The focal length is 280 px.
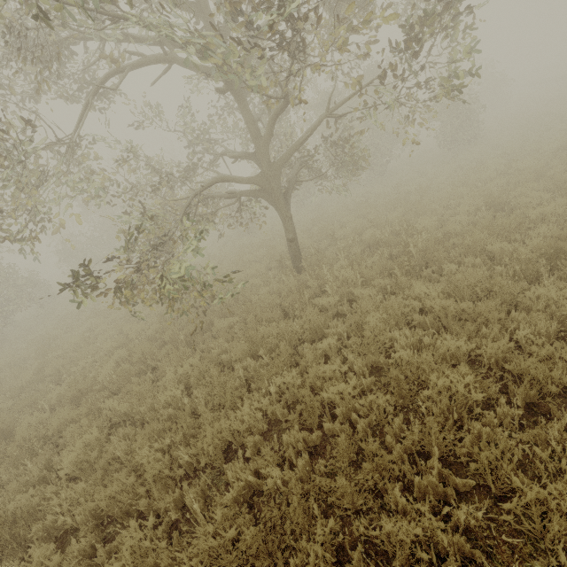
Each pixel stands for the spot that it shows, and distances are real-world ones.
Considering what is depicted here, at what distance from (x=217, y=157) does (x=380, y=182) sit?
435 inches

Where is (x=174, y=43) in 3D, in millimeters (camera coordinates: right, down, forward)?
(-2658, -5821, 6887)

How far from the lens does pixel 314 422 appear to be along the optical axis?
13.5ft

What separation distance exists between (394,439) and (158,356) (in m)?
6.32

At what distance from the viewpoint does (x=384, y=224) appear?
993 centimetres

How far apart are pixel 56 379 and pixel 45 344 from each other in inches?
160

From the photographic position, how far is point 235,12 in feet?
14.4

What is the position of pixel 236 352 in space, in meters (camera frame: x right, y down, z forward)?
(-1.06, 1.54, 6.35)

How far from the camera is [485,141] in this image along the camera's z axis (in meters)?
16.0

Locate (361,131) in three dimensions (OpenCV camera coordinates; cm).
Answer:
(186, -360, 671)

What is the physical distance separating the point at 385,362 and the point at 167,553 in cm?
392

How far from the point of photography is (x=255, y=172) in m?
20.2

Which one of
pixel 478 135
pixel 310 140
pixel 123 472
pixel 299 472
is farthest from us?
pixel 310 140

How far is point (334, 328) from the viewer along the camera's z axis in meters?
6.26

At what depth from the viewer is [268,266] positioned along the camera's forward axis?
11.2m

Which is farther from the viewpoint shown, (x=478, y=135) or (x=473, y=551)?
(x=478, y=135)

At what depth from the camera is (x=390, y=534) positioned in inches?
105

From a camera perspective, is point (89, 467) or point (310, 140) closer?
point (89, 467)

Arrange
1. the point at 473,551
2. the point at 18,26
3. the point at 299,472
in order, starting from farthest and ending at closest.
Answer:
1. the point at 18,26
2. the point at 299,472
3. the point at 473,551

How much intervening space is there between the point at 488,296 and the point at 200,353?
637 centimetres

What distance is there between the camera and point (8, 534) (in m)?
4.17
